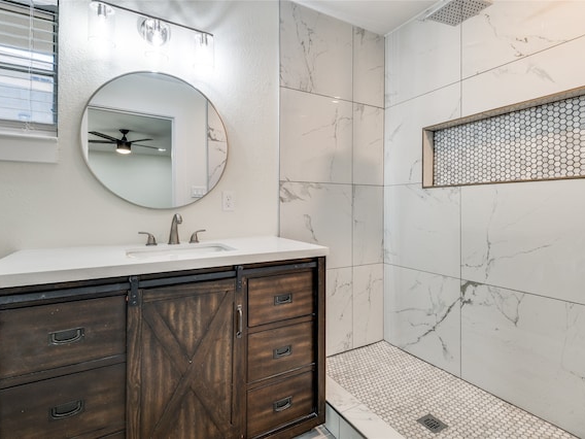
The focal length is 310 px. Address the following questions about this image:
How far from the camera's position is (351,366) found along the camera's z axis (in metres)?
2.16

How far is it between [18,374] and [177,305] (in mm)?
523

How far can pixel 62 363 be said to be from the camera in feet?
3.42

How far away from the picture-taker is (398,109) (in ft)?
8.05

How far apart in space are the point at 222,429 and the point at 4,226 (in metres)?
1.35

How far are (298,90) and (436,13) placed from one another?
2.97 ft

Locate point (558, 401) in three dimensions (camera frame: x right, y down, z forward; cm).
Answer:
(134, 92, 159)

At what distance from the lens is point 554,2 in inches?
62.4

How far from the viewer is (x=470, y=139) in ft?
6.76

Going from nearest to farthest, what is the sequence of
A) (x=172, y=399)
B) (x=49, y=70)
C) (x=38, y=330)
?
1. (x=38, y=330)
2. (x=172, y=399)
3. (x=49, y=70)

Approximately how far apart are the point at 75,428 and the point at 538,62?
264 centimetres

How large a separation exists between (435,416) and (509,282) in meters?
0.85

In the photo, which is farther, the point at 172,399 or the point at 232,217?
the point at 232,217

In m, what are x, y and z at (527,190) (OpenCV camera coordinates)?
(1.27, -0.16, 1.70)

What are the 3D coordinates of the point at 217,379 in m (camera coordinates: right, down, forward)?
(-0.33, 0.69, 1.33)

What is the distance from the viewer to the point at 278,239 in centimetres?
192

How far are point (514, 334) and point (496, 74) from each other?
4.90 feet

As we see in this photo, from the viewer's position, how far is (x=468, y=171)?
2.07m

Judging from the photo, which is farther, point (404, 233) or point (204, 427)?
point (404, 233)

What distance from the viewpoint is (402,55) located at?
2.42 m

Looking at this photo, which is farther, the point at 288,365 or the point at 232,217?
the point at 232,217

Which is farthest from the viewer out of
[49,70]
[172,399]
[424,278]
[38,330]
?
[424,278]

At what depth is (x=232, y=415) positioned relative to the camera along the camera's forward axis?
1367 millimetres
